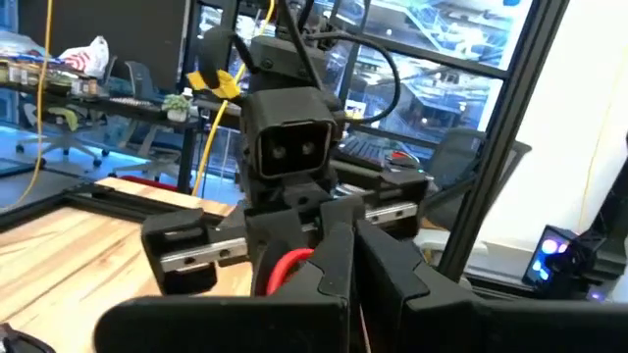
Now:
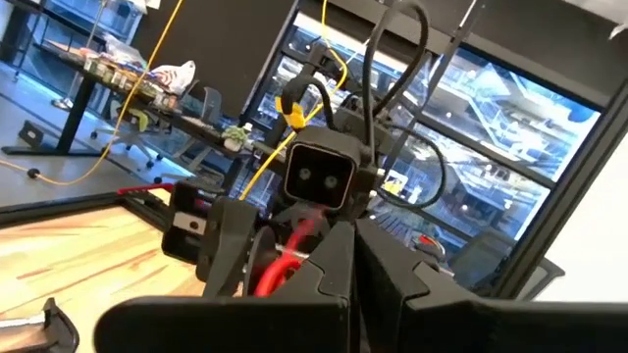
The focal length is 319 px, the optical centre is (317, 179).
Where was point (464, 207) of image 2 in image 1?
[424, 120]
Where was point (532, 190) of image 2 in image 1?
[482, 87]
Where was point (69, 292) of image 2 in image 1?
[30, 311]
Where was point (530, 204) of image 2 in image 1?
[482, 100]
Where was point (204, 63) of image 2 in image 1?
[115, 36]
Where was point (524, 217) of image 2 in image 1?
[479, 114]
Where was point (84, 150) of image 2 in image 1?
[15, 167]
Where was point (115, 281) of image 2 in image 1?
[84, 284]
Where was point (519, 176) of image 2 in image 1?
[468, 76]
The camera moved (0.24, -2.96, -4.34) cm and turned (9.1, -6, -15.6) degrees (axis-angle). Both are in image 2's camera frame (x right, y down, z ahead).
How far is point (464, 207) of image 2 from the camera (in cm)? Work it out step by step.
In image 1: (424, 120)
Lens distortion: small
Corrected for the turn = (424, 120) rotated by (-9.1, 6, 15.6) degrees = (467, 206)
Parallax in x = 467 - 464 = 3 px, too small to triangulate
Depth: about 335.7 cm
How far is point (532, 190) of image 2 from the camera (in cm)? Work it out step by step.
In image 1: (482, 87)
Lens distortion: small
Corrected for the turn = (482, 87) rotated by (-9.1, 6, 15.6) degrees = (535, 189)
Parallax in x = 535 - 532 = 3 px, too small to triangulate
Depth: about 321.6 cm
